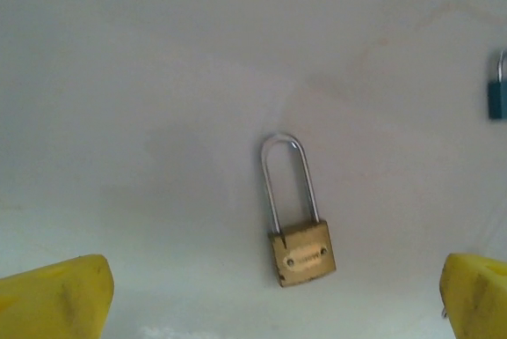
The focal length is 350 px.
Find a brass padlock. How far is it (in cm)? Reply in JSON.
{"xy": [303, 256], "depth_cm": 16.7}
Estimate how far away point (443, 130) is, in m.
0.198
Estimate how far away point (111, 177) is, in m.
0.155
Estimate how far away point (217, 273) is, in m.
0.167
